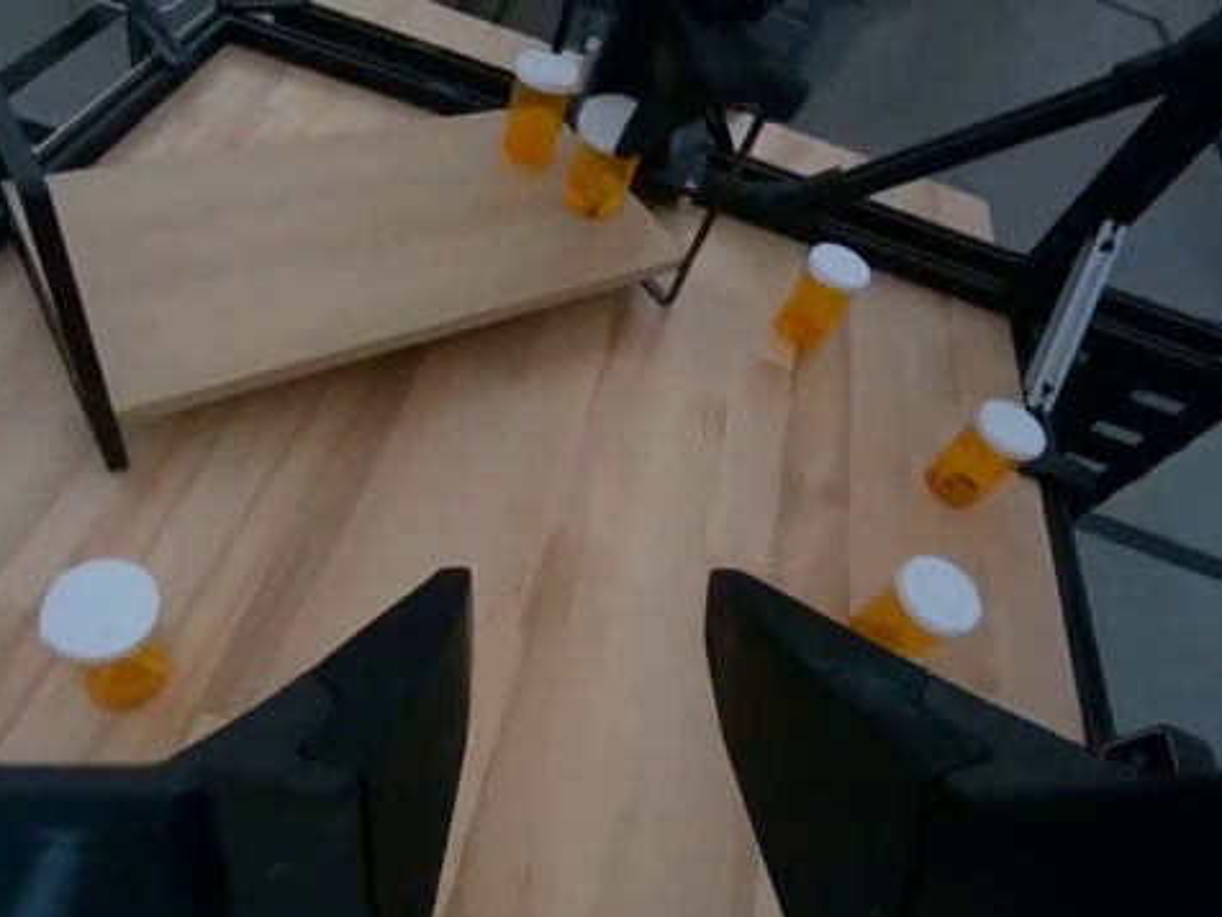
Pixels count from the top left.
To pick up the white cap at (101, 602), how wide is it across?
1) 4.3 centimetres 2) 0.6 centimetres 3) 2.3 centimetres 4) 1.2 centimetres
Answer: 1) 4.3 centimetres
